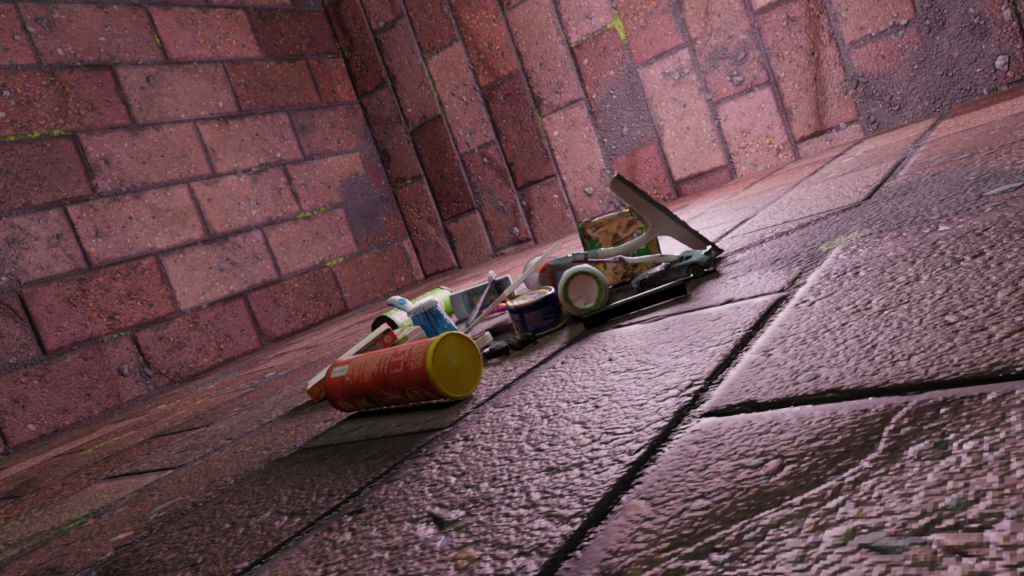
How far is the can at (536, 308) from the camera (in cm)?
103.2
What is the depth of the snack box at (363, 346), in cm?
113.7
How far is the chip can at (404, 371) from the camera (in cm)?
83.5
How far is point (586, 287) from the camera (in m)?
1.02
